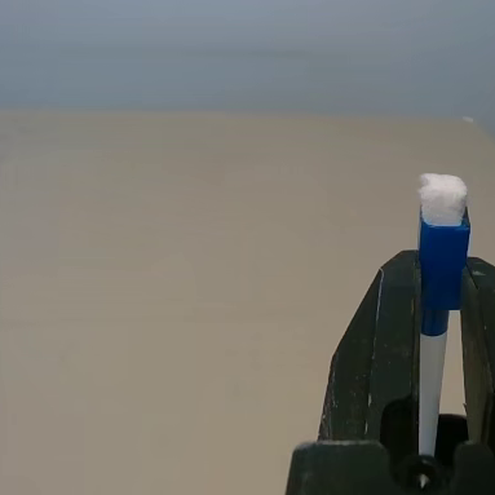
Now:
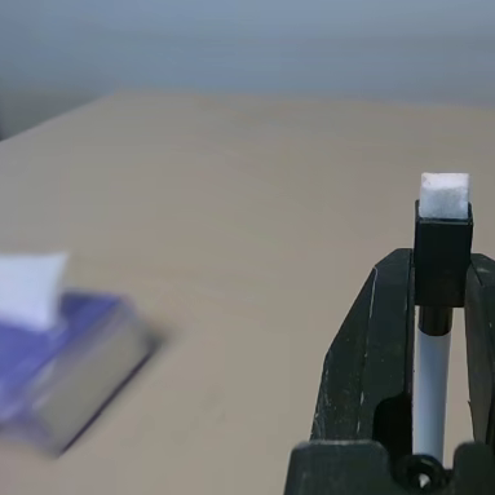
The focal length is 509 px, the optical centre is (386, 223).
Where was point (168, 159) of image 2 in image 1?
out of view
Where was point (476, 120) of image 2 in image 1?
[249, 129]
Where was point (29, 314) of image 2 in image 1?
out of view
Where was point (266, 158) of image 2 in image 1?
out of view
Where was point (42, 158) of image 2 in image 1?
out of view
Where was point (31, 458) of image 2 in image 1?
out of view
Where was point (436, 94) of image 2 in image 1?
[205, 107]
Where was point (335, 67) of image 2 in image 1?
[82, 80]
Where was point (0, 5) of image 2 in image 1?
out of view
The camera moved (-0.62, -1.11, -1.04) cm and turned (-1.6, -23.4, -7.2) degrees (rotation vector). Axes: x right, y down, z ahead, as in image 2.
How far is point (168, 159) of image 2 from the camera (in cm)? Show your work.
Match in image 1: out of view, so can't triangulate
Depth by eye ≈ 78.5 cm
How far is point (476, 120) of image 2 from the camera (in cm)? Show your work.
Match in image 1: (249, 129)
Lens distortion: small
Corrected for the turn = (249, 129) rotated by (1.6, 23.4, 7.2) degrees = (473, 113)
Parallax in y = 113 - 120 = -7 px, too small to triangulate
Depth by eye ≈ 90.3 cm
